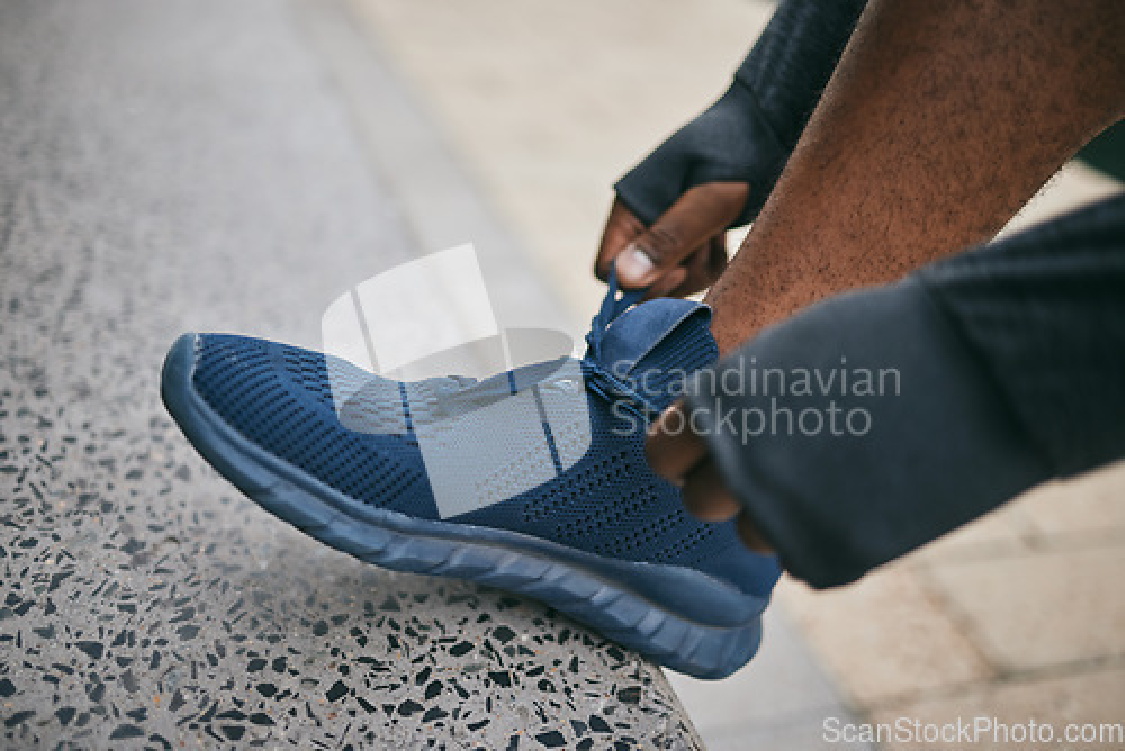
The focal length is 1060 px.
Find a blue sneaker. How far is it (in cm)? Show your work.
Location: (505, 536)
Endpoints: (163, 383), (775, 563)
Apparent size = sqrt((775 - 163)**2 + (563 - 383)**2) = 638 px
Actual size ~ 28.7 cm
Depth = focal length * actual size / apparent size = 1060 * 28.7 / 638 = 47.7 cm
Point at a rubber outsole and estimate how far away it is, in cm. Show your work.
Location: (487, 552)
Endpoints: (167, 408), (752, 655)
Apparent size = sqrt((752 - 167)**2 + (655 - 408)**2) = 635 px
Actual size ~ 29.3 cm
Depth = focal length * actual size / apparent size = 1060 * 29.3 / 635 = 48.9 cm
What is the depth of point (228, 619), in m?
0.484
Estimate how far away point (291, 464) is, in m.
0.454
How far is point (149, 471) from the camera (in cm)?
55.2
